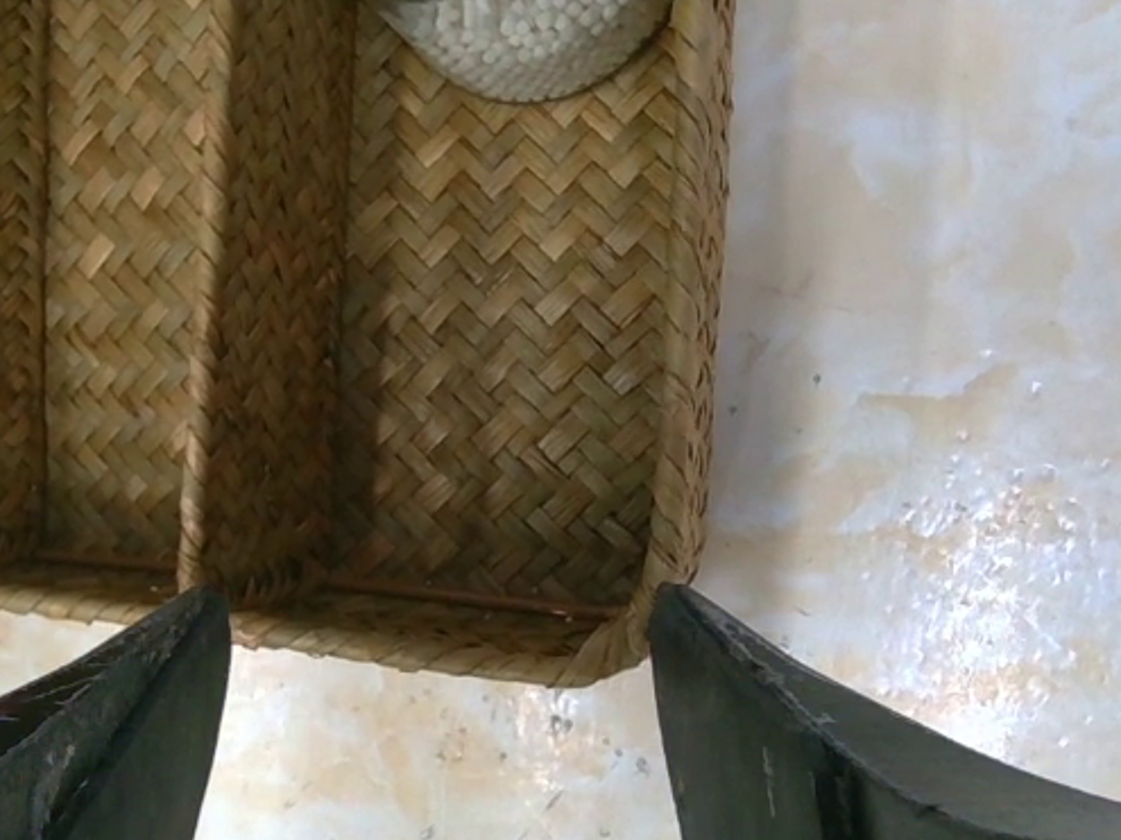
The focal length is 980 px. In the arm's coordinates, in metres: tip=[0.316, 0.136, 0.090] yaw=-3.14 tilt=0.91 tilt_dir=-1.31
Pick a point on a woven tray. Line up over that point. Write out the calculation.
Woven tray: at (93, 304)
Going straight down, the gripper lands at: (544, 564)
Offset right in the image ~ -0.116 m
Offset up in the image ~ 0.062 m
Image right, in the arm's axes = (cos(yaw), sin(yaw)) = (cos(-3.14), sin(-3.14)) = (-1.000, -0.002)
Image up, in the arm's axes = (-sin(yaw), cos(yaw)) = (0.002, -1.000)
Move = offset right * image right + offset up * image up = -0.116 * (-1.000, -0.002) + 0.062 * (0.002, -1.000) = (0.116, -0.062) m
Goal = tip + move = (0.316, 0.136) + (0.116, -0.062) = (0.432, 0.074) m
Distance to move = sqrt(0.116**2 + (-0.062)**2) = 0.132 m
Lined up already (within 0.02 m)? 0.132 >= 0.02, so no
